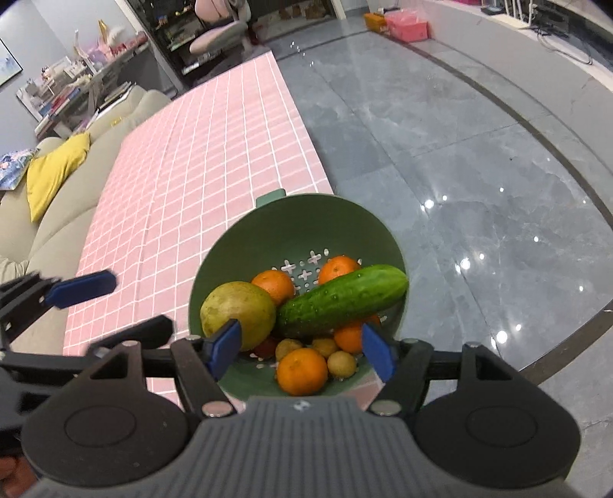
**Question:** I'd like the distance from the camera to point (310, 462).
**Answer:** Approx. 4.0 cm

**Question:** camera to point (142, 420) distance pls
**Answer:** Approx. 4.7 cm

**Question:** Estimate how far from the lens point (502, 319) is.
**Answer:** Approx. 55.6 cm

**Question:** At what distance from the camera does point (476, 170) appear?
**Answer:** Approx. 77.7 cm

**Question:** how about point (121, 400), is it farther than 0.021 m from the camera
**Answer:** Yes

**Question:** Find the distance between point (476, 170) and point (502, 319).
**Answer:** Approx. 49.2 cm

